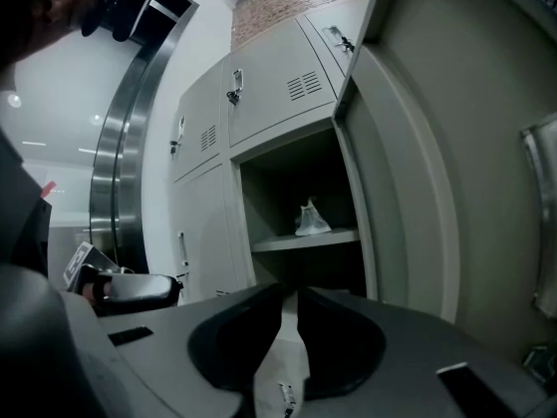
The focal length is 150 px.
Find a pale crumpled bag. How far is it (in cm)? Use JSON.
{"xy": [312, 220], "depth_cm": 38.1}
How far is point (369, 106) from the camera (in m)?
0.136
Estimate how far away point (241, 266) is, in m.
0.319
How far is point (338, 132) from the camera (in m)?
0.236
